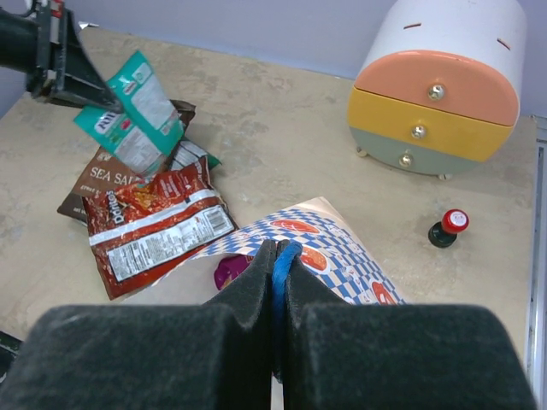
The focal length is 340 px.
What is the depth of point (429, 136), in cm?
50.1
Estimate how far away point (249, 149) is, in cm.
66.9
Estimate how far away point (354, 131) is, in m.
0.571
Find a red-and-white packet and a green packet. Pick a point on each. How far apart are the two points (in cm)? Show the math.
Red-and-white packet: pixel (145, 226), depth ≈ 55.4 cm
Green packet: pixel (141, 136), depth ≈ 47.5 cm
Offset across the image ≈ 13.5 cm
Depth offset = 55.4 - 47.5 = 7.9 cm
Distance = √(offset across the image² + depth offset²) = √(13.5² + 7.9²) = 15.6 cm
